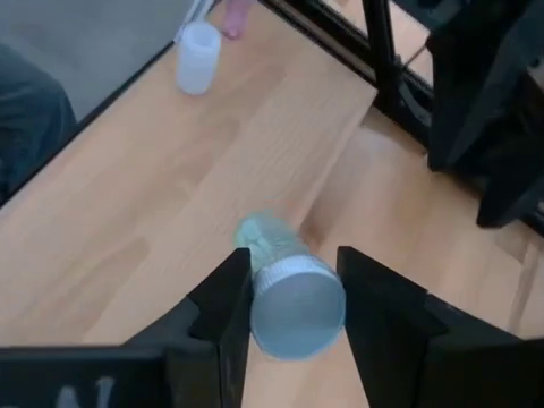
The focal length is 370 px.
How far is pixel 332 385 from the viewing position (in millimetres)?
342

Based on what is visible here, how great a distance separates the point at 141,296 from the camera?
0.273 metres

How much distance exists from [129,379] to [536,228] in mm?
582

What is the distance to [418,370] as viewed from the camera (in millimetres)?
63

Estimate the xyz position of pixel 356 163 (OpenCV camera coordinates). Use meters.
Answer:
(0.099, -0.048, 0.436)

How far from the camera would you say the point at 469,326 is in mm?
62

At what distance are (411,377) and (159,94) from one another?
323mm

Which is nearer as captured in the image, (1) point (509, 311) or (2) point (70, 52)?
(1) point (509, 311)

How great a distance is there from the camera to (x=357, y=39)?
1.527 ft

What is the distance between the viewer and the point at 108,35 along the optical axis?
4.276 ft

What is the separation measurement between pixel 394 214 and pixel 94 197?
317mm

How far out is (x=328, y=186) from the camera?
1.353 ft

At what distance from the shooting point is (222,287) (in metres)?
0.078

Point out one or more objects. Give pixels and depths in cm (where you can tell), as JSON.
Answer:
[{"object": "clear medicine bottle", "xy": [287, 288]}, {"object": "cap", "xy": [297, 308], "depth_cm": 9.2}]

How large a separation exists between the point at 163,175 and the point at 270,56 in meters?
0.180

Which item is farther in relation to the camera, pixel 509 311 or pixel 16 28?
pixel 16 28

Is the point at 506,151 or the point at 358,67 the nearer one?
the point at 506,151

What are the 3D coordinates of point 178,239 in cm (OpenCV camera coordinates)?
(-7.6, 2.9, 29.6)
